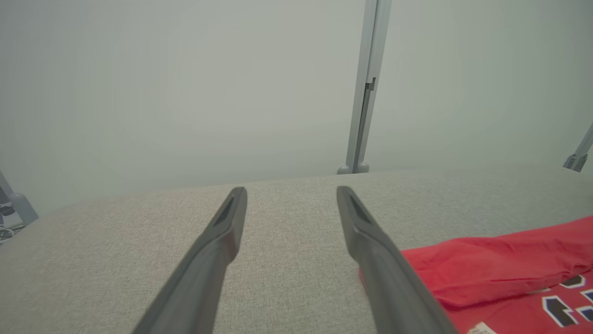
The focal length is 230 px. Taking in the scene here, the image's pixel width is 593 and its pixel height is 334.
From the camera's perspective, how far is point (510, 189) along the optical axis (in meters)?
0.378

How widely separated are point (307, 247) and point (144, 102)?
0.547m

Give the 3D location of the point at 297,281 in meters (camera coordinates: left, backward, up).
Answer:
(0.001, -0.212, -0.100)

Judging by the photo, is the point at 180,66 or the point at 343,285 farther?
the point at 180,66

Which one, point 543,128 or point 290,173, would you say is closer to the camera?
point 290,173

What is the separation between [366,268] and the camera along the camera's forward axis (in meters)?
0.075

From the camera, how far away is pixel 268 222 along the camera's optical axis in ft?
0.941

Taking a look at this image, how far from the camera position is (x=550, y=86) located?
73.0 centimetres

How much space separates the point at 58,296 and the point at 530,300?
433 mm

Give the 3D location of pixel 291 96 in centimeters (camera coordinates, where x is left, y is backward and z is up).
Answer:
(1.8, -60.2, 21.0)

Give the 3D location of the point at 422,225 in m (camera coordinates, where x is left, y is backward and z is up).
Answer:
(-0.156, -0.281, -0.063)

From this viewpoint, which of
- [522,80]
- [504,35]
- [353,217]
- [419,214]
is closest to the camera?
[353,217]

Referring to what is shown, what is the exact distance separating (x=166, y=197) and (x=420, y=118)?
0.725m

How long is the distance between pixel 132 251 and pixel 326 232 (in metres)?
0.221

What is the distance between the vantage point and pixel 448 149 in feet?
2.564

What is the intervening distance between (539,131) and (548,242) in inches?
35.15

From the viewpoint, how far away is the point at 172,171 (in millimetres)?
630

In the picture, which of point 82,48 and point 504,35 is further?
point 504,35

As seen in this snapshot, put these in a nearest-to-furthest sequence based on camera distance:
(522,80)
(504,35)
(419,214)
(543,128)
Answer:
(419,214) < (504,35) < (522,80) < (543,128)

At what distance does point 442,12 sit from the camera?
0.579 metres

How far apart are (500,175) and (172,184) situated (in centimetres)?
78.8

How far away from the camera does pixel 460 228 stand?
10.94 inches

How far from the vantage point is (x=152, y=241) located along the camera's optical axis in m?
0.261
